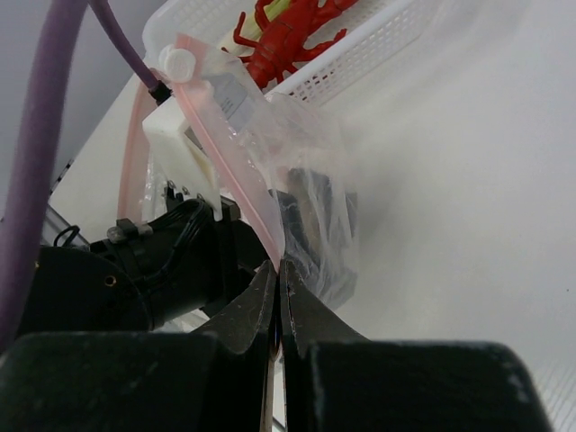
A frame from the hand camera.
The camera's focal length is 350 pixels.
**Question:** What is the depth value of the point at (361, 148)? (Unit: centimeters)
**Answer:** approx. 42.6 centimeters

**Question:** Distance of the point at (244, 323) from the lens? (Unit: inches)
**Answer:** approx. 3.2 inches

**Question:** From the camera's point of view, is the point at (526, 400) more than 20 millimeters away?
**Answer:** yes

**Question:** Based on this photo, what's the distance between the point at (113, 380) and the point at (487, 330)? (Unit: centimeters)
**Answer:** approx. 35.9 centimeters

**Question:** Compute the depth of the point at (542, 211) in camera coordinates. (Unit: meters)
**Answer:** approx. 0.331 meters

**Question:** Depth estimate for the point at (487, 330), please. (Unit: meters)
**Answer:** approx. 0.318 meters

